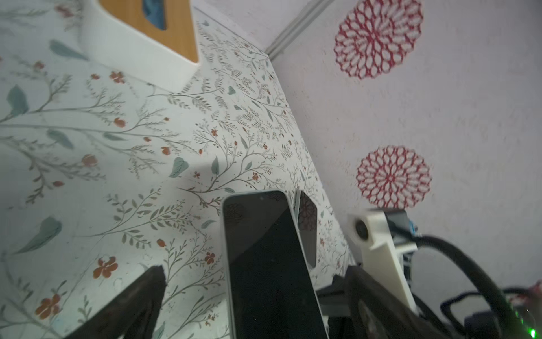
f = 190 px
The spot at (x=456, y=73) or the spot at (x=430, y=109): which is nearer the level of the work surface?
the spot at (x=430, y=109)

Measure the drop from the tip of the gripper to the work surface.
0.142 meters

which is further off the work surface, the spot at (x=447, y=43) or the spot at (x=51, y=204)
the spot at (x=447, y=43)

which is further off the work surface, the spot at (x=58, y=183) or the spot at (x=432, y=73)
the spot at (x=432, y=73)

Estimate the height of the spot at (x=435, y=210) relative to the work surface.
0.210 meters

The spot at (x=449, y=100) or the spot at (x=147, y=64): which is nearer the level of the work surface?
the spot at (x=147, y=64)

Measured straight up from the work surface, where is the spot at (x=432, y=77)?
0.325 meters

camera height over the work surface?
0.219 meters

